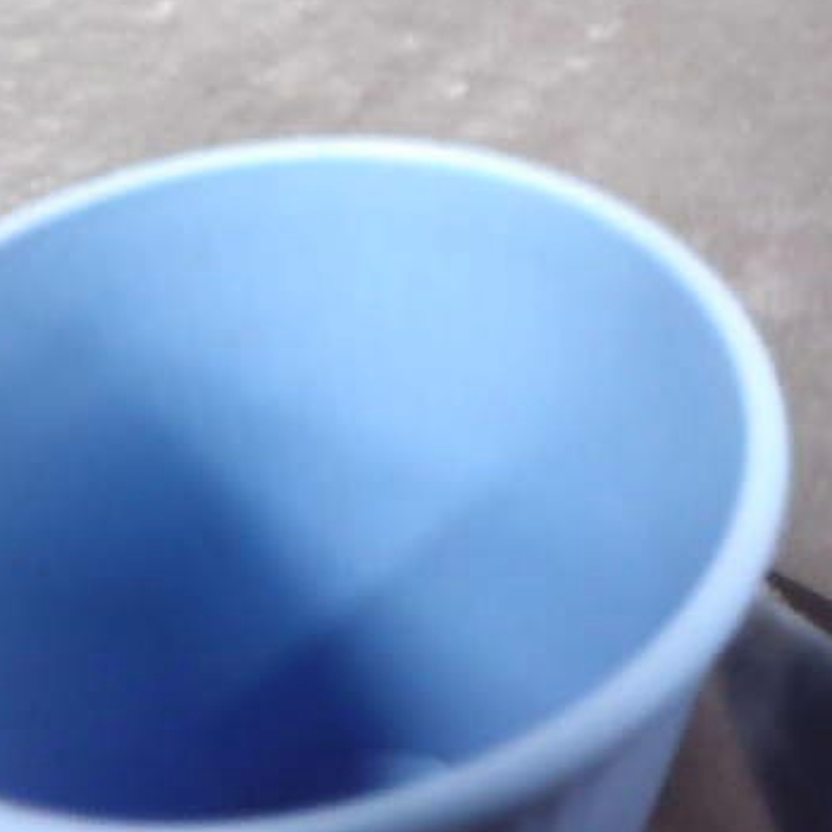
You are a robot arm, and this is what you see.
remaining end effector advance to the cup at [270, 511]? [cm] 0.8 cm
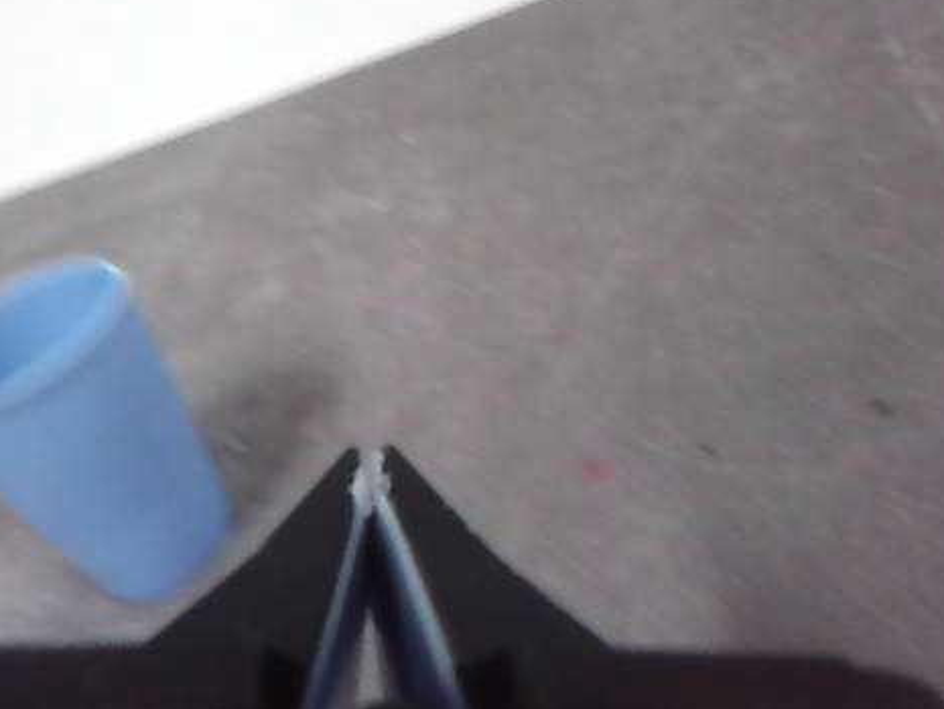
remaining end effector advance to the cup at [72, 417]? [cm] 14.2 cm
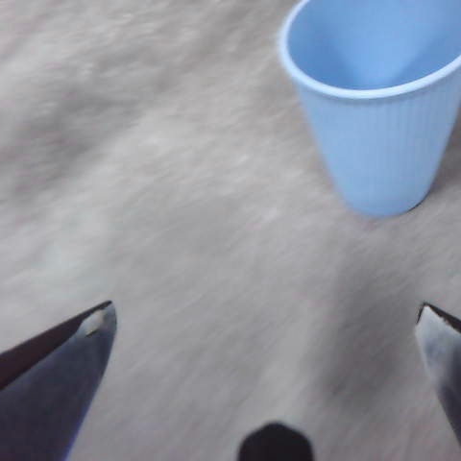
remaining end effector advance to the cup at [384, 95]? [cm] 5.3 cm
